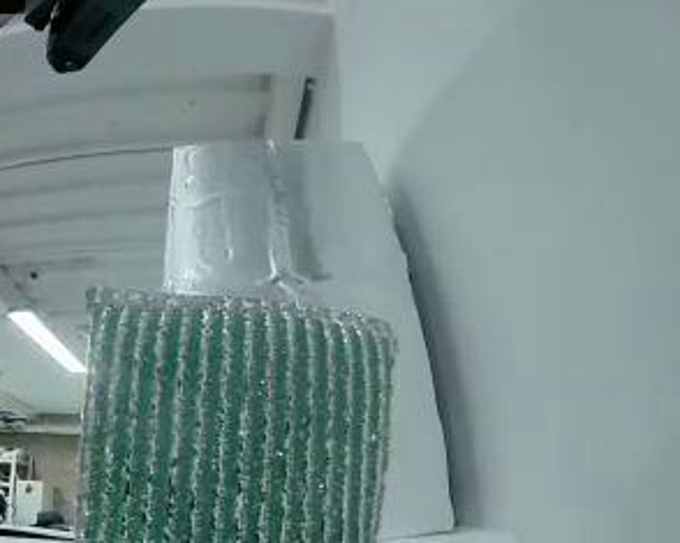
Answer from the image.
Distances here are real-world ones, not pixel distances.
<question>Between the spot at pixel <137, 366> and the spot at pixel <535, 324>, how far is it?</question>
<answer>41.3 cm</answer>
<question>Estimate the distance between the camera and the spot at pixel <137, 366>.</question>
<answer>8.0 cm</answer>
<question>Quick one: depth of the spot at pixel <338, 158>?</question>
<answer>70.6 cm</answer>
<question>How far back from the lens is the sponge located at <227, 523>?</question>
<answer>6.8 cm</answer>
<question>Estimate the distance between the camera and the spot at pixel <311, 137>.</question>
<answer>145.9 cm</answer>
